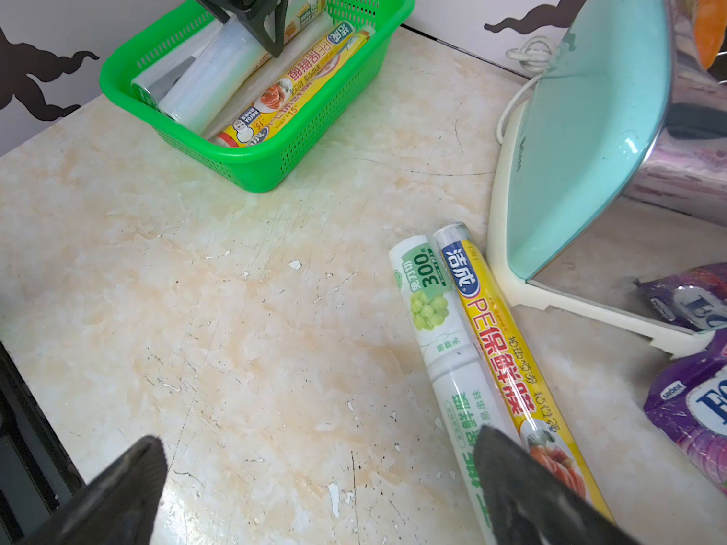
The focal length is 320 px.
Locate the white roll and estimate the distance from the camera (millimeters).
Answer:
[437,328], 286 millimeters

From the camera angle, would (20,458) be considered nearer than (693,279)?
Yes

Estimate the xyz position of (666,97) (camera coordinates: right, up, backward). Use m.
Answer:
(0.172, 0.094, -0.210)

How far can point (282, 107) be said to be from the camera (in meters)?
0.404

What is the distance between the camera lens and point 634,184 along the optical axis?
222mm

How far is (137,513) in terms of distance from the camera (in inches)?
2.90

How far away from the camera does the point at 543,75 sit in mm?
394

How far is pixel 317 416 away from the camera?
0.944ft

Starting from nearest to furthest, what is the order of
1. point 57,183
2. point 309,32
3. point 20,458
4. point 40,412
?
point 20,458
point 40,412
point 57,183
point 309,32

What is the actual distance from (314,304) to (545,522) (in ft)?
0.900

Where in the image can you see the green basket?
[258, 164]

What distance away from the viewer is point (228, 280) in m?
0.335

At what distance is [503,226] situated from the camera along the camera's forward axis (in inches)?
13.84

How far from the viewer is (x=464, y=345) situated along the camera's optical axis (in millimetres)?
279

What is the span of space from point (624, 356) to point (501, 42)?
458 mm

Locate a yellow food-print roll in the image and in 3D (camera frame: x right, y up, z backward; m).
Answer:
(293, 84), at (-0.096, 0.236, -0.420)

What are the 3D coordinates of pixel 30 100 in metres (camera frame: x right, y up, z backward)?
(-0.522, 0.252, -0.431)

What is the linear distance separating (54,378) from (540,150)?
503mm

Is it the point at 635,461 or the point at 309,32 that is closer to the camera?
the point at 635,461

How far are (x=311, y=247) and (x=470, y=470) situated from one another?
0.239 m
